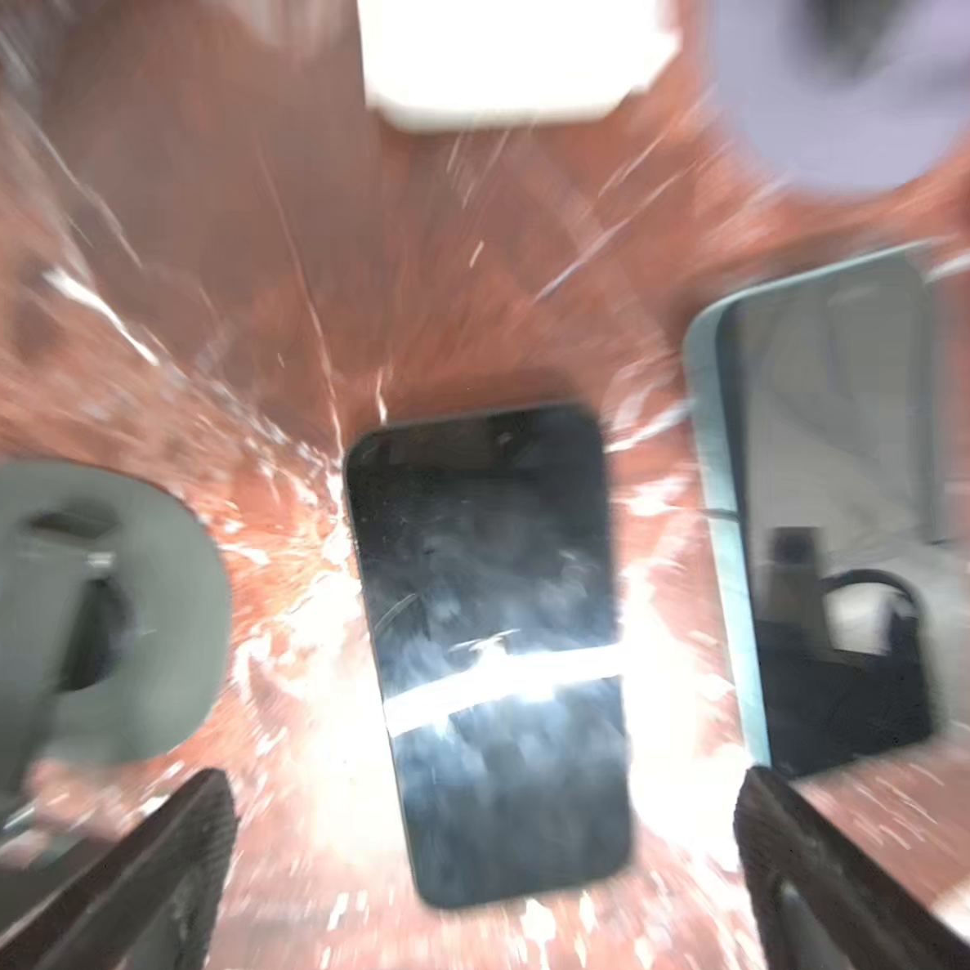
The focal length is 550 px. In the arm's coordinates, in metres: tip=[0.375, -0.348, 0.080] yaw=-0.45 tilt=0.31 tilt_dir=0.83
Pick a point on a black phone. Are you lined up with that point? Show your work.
Black phone: at (484, 646)
Going straight down, the gripper lands at: (457, 640)
Offset right in the image ≈ 0.008 m
Offset up in the image ≈ -0.002 m
Image right, in the arm's axes = (cos(yaw), sin(yaw)) = (cos(-0.45), sin(-0.45)) = (0.900, -0.435)
Image up, in the arm's axes = (-sin(yaw), cos(yaw)) = (0.435, 0.900)
Move = offset right × image right + offset up × image up = 0.008 × (0.900, -0.435) + (-0.002) × (0.435, 0.900) = (0.006, -0.005) m
Target = tip + move = (0.375, -0.348) + (0.006, -0.005) = (0.381, -0.353) m
Length of the move = √(0.006² + (-0.005)²) = 0.008 m
Lined up (within 0.02 m)? 0.008 < 0.02, so yes
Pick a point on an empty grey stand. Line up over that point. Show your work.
Empty grey stand: at (67, 603)
Going straight down, the gripper lands at: (457, 640)
Offset right in the image ≈ -0.096 m
Offset up in the image ≈ 0.018 m
Image right, in the arm's axes = (cos(yaw), sin(yaw)) = (cos(-0.45), sin(-0.45)) = (0.900, -0.435)
Image up, in the arm's axes = (-sin(yaw), cos(yaw)) = (0.435, 0.900)
Move = offset right × image right + offset up × image up = -0.096 × (0.900, -0.435) + 0.018 × (0.435, 0.900) = (-0.079, 0.058) m
Target = tip + move = (0.375, -0.348) + (-0.079, 0.058) = (0.296, -0.290) m
Length of the move = √((-0.079)² + 0.058²) = 0.098 m
Already lined up (within 0.02 m)? 0.098 ≥ 0.02, so no
